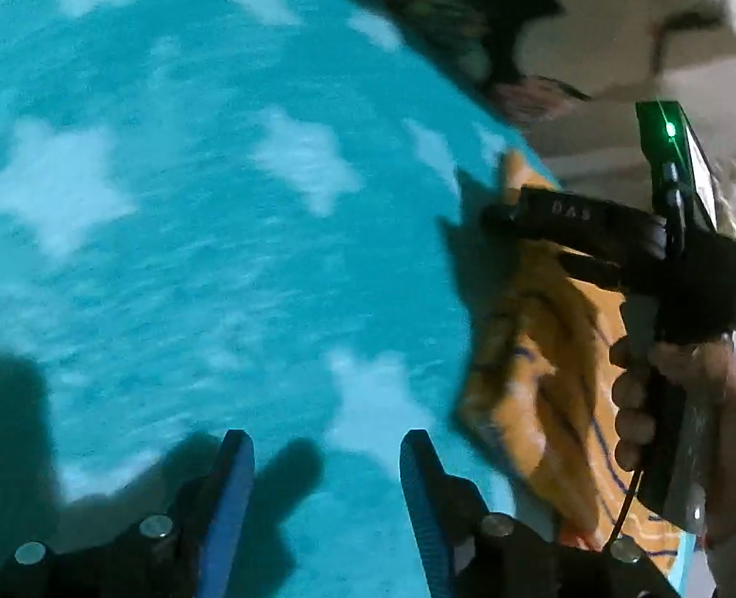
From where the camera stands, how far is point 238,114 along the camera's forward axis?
0.177 m

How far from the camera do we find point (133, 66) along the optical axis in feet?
0.484

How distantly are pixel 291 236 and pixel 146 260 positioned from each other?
2.42 inches

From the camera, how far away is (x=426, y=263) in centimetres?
22.8

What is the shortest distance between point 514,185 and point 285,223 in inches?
8.13

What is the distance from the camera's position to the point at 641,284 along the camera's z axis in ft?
0.591

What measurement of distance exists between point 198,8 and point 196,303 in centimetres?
16.4

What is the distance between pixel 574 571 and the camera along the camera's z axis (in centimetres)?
6.5

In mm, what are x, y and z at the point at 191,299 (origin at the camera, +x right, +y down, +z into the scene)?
(-59, 0, 139)

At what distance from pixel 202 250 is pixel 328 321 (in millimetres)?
57

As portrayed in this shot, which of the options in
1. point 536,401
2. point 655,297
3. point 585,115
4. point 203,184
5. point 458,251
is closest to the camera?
point 203,184

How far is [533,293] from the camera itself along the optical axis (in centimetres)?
25.8

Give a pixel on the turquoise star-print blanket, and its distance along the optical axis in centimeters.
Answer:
(104, 250), 12.3 centimeters

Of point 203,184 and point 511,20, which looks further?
point 511,20

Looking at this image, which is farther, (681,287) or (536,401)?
(536,401)

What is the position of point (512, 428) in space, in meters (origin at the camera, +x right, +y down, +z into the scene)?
(0.075, 0.065, 0.210)

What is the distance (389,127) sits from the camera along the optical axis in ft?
0.817

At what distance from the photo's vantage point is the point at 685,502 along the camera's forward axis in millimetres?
152

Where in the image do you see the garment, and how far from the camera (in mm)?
(540, 378), 232 mm
